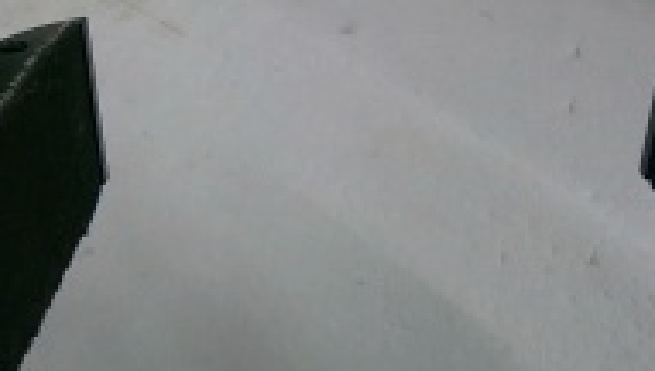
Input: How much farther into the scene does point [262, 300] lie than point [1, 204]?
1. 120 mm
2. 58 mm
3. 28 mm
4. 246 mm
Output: 2
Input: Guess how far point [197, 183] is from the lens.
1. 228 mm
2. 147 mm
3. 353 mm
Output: 2
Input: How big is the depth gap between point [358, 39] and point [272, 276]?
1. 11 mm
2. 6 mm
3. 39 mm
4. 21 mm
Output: 3
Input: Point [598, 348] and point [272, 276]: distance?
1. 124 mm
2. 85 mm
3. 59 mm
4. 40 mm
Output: 3
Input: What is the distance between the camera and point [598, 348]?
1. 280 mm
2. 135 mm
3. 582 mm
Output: 2
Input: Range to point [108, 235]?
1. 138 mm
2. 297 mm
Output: 1
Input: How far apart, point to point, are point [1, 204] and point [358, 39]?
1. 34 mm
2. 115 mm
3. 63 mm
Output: 2
